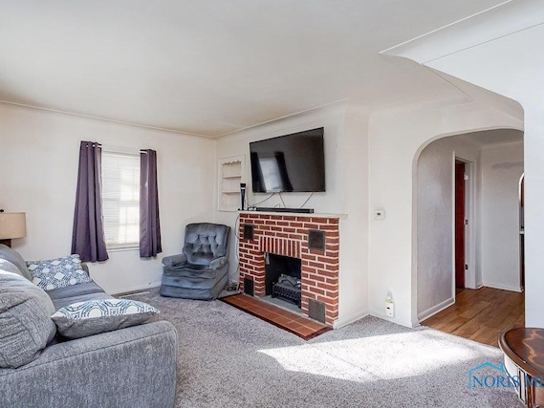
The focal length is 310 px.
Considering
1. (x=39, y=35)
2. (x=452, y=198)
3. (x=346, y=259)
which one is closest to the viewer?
(x=39, y=35)

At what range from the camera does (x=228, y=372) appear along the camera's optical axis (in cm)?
227

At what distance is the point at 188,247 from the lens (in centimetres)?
446

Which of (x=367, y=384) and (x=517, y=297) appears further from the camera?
(x=517, y=297)

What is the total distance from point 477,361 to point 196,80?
320 centimetres

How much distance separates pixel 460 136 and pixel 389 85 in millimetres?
2018

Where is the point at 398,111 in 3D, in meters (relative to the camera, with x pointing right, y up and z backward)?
(1.31, 0.97, -3.31)

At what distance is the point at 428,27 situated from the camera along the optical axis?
5.93 feet

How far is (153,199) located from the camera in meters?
4.25

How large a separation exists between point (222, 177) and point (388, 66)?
10.4ft

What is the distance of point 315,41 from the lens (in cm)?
197

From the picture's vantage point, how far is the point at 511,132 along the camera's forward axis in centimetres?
403

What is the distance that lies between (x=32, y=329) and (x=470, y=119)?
342 centimetres

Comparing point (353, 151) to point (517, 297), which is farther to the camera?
point (517, 297)

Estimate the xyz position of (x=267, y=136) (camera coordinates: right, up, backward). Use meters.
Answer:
(-0.07, 0.90, -4.14)

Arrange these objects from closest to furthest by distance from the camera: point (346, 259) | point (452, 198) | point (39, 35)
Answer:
point (39, 35) → point (346, 259) → point (452, 198)

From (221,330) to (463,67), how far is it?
2.84 meters

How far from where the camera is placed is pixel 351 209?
11.1 ft

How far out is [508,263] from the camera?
4.71 meters

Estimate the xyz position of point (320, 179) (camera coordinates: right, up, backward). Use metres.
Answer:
(0.52, 0.27, -3.40)

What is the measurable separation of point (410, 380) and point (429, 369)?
0.26 metres

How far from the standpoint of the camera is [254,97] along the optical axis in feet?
9.95

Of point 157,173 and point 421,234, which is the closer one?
point 421,234
